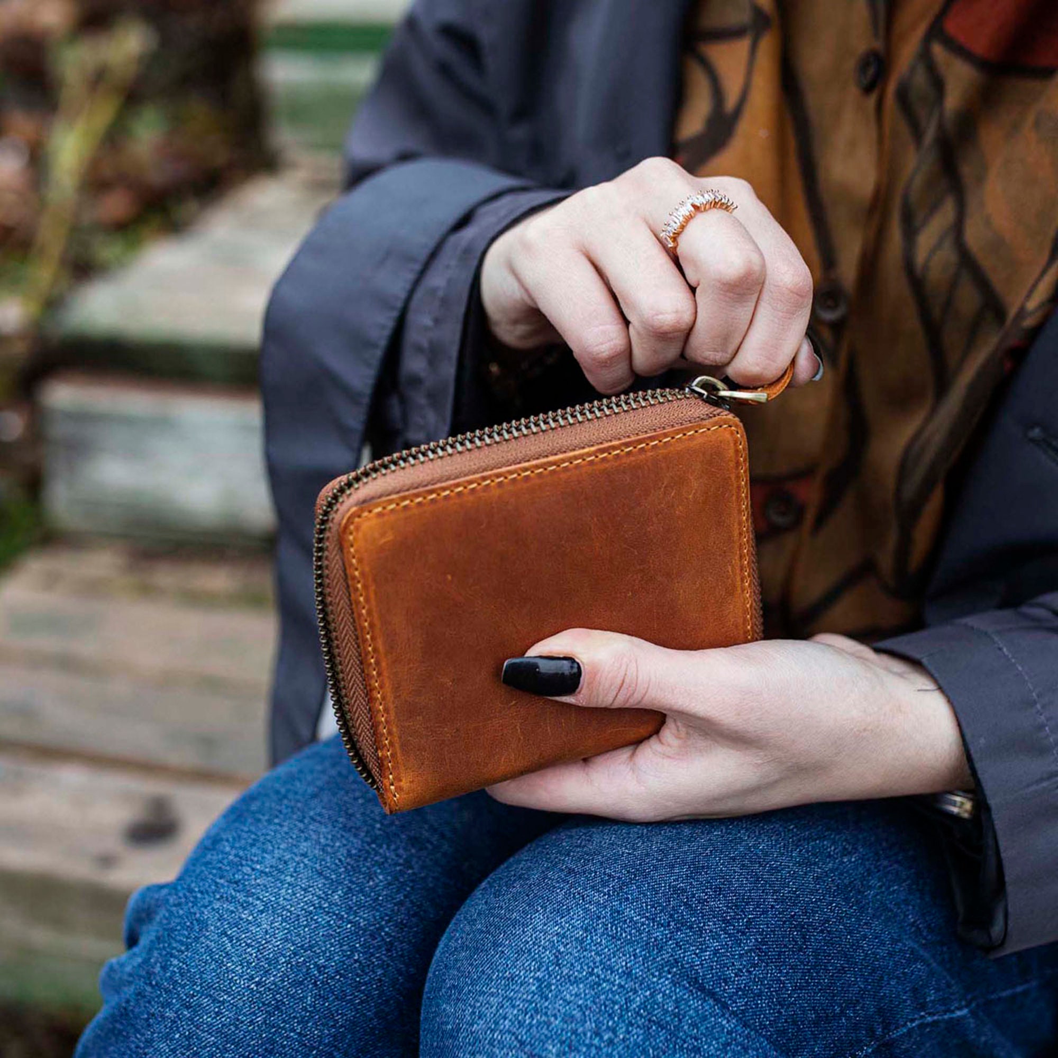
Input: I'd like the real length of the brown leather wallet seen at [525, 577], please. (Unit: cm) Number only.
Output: 14.0
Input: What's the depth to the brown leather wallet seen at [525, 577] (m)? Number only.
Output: 0.409
